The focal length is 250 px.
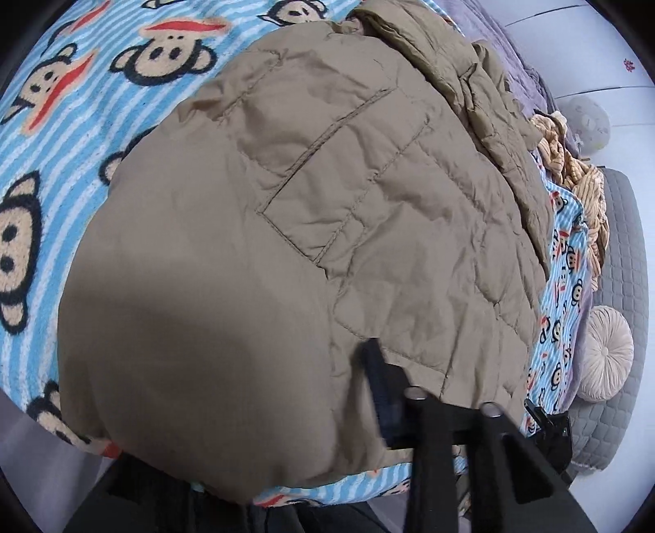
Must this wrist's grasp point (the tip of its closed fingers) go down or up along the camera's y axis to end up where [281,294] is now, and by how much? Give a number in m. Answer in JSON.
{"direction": "up", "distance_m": 0.029}

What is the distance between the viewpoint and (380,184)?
140 mm

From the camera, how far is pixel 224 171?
0.097 meters

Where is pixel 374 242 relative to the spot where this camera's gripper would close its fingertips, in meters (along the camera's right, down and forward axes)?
(0.025, -0.055, 0.007)

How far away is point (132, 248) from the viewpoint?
0.073 m

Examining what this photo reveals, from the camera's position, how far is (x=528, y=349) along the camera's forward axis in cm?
29.3

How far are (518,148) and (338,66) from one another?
12.75 inches

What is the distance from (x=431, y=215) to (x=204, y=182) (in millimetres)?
138

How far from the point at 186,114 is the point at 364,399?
6.56 inches

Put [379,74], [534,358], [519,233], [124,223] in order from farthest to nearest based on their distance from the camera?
[534,358], [519,233], [379,74], [124,223]

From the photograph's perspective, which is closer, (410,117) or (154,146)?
(154,146)

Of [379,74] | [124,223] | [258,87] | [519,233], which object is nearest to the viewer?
[124,223]

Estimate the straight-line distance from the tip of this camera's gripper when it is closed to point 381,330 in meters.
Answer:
0.029

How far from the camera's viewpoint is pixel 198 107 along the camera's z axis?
9.0 cm

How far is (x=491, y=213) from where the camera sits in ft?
0.611

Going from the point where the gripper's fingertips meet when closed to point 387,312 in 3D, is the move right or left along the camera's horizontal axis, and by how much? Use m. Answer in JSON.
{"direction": "right", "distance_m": 0.032}

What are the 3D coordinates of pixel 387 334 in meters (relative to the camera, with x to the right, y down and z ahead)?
(0.032, 0.030, 0.134)

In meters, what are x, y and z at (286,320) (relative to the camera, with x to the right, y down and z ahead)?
(-0.018, 0.017, 0.102)

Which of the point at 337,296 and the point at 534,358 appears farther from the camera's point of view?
the point at 534,358

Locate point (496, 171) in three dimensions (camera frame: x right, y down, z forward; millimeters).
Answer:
(206, -133, 240)

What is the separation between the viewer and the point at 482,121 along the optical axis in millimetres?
204

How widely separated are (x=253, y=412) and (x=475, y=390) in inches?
7.07

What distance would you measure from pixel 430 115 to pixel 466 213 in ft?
0.296

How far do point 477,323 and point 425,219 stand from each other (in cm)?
9.4

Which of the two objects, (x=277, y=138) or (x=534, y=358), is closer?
(x=277, y=138)

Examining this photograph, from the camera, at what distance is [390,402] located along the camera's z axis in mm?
78

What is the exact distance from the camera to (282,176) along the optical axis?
115mm
